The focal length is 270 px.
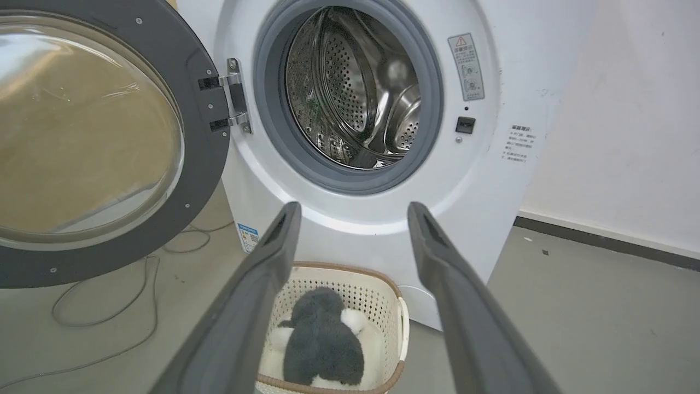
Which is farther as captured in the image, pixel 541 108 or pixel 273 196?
pixel 273 196

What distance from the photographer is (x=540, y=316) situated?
645 mm

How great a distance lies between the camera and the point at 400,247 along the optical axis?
1.675 feet

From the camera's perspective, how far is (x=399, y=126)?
80.3 cm

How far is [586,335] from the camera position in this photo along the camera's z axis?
0.602 meters

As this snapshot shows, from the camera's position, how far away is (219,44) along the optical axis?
1.538 ft

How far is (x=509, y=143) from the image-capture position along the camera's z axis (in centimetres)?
34.1

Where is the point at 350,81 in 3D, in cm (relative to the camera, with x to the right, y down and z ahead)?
(0.4, -33.7, 80.0)

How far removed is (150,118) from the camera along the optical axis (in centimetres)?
39.8

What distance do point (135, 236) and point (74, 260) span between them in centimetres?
8.5

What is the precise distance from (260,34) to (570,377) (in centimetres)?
88.7

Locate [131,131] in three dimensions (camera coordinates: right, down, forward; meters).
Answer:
(-0.320, -0.093, 0.386)

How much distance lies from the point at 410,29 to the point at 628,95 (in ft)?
2.257

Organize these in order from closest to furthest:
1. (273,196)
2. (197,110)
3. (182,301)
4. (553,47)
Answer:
(553,47)
(197,110)
(273,196)
(182,301)

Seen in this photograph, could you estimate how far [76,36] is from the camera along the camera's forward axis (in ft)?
1.019

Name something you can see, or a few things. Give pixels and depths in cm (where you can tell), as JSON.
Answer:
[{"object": "door", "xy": [202, 137], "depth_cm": 47.8}, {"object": "white wall", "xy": [617, 137], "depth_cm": 68.4}, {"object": "thin cable", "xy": [99, 323]}]

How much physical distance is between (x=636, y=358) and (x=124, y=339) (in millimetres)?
1160

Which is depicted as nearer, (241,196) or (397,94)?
(241,196)
